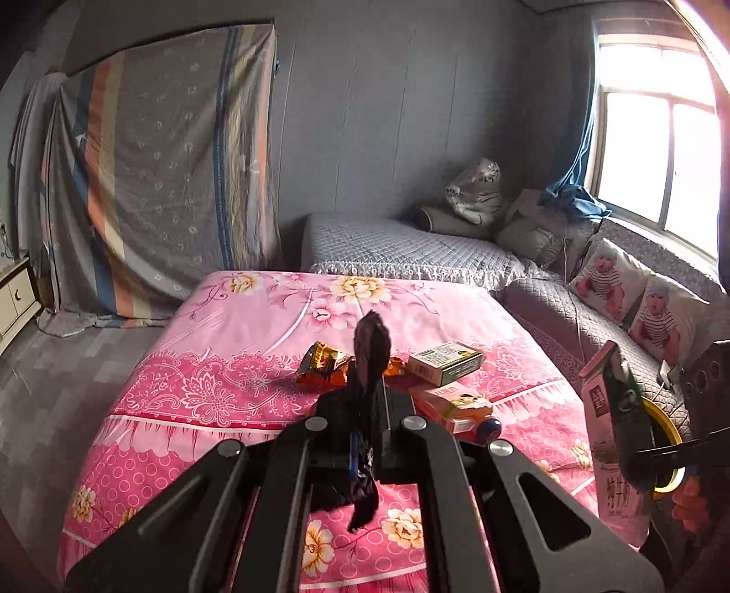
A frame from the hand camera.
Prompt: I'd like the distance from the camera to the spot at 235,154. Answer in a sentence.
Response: It's roughly 112.1cm from the lens.

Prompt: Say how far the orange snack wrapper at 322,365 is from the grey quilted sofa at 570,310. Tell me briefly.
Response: Roughly 112.4cm.

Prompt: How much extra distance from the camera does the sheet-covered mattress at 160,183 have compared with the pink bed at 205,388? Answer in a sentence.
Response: I'd say 74.2cm.

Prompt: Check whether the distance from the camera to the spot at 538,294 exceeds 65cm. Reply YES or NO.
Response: YES

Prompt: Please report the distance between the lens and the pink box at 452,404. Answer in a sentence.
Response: It's roughly 29.4cm from the lens.

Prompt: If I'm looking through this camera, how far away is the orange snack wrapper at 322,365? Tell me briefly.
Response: Somewhere near 34.0cm.

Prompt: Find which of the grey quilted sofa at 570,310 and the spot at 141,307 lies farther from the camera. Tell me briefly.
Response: The spot at 141,307, I'd say.

